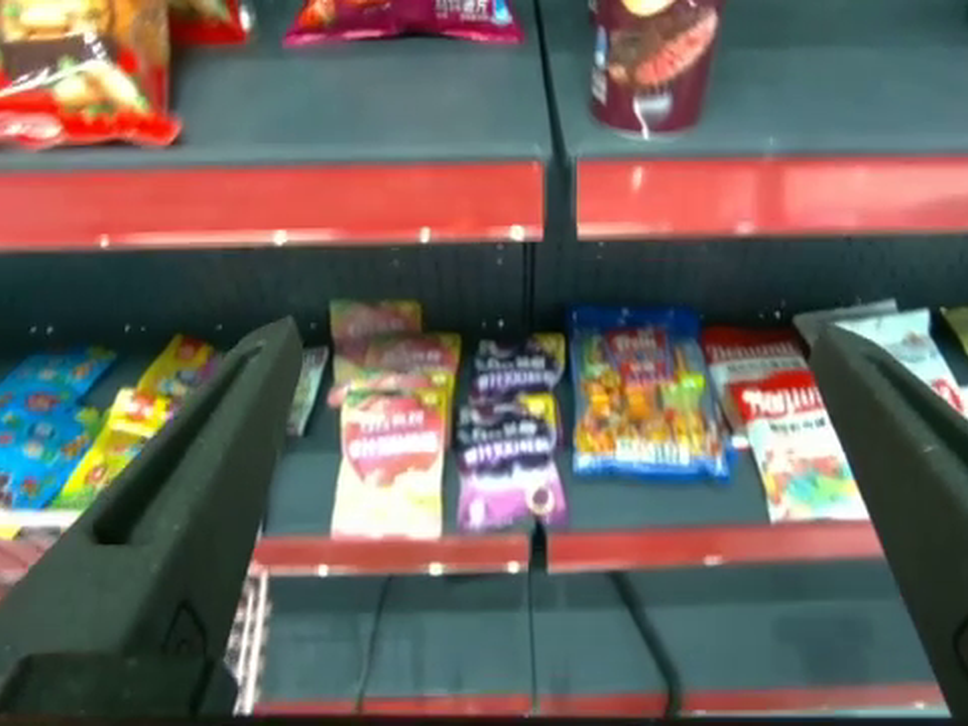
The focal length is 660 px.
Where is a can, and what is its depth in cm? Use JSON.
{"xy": [654, 33], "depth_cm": 32.7}
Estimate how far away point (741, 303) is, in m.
0.841
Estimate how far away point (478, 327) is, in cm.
85.0
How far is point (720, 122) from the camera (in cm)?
37.0
